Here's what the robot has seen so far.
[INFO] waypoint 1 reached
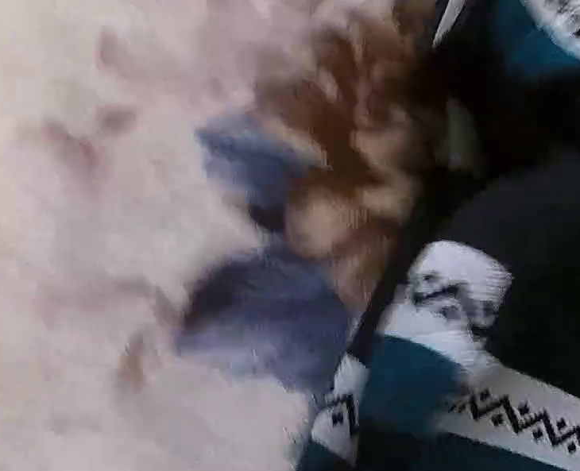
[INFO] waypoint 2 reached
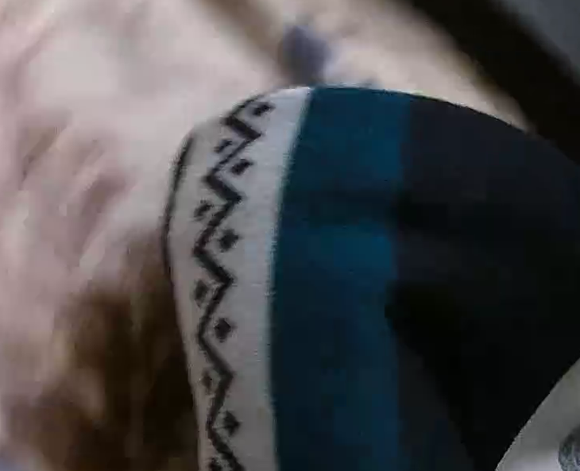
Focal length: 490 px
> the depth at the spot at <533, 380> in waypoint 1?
Around 12 centimetres.
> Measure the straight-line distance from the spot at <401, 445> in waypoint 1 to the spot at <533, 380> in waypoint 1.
Looks like 5 centimetres.
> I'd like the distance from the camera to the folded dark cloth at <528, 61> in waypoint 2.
About 25 centimetres.
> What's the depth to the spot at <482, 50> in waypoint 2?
I'd say 25 centimetres.
